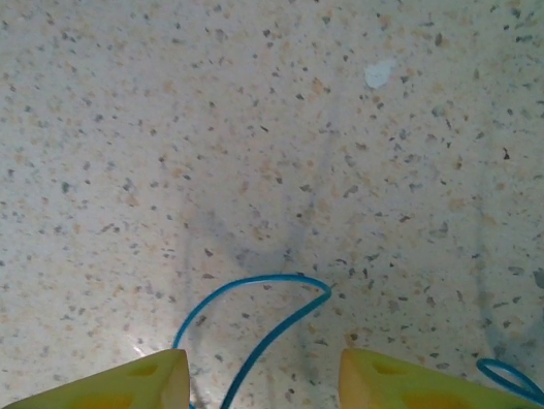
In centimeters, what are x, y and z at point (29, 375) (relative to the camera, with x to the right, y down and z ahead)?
(-8.7, 6.1, 13.9)

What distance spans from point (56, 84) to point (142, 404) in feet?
0.448

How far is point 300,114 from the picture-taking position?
0.129 m

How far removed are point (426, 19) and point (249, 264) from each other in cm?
9.2

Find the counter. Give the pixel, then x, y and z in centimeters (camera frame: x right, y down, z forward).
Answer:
(236,92), at (-1.2, -3.7, 13.6)

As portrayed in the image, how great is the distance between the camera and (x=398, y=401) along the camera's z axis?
0.067 metres

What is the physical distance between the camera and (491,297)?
4.27 inches

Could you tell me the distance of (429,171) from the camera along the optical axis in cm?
11.7

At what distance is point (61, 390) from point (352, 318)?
0.077 metres

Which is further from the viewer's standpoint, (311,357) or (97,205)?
(97,205)

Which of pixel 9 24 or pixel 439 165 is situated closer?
pixel 439 165

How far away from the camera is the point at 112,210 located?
0.141 m

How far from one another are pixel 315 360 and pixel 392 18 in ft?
0.349

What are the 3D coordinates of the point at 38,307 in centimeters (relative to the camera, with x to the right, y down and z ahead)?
(-8.5, 3.8, 14.2)

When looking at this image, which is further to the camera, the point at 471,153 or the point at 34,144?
the point at 34,144

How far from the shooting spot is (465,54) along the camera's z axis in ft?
0.394

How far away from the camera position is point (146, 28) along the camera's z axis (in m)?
0.149

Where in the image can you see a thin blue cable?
(277, 278)

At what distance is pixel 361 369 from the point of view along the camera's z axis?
7.7 cm
